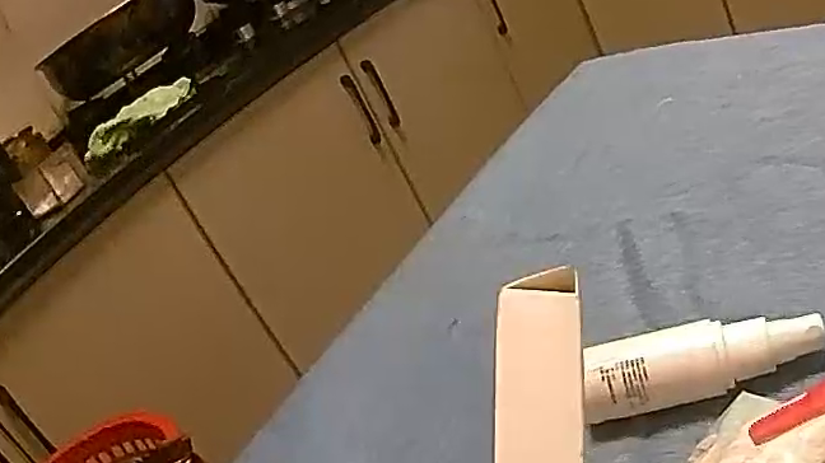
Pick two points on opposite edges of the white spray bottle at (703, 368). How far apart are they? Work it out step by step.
Actual size ~ 3.1 cm
Edges: (693, 322), (711, 400)
Size in the image = sqrt((711 - 693)**2 + (400 - 322)**2) = 80 px
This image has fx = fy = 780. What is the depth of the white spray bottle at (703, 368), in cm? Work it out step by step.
Distance from the camera = focal length * actual size / size in the image = 780 * 3.1 / 80 = 30.2 cm
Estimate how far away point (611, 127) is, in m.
0.542
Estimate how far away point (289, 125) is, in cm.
114.0
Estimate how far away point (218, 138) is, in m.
1.038
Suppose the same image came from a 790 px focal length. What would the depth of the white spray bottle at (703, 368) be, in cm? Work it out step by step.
Distance from the camera = focal length * actual size / size in the image = 790 * 3.1 / 80 = 30.6 cm
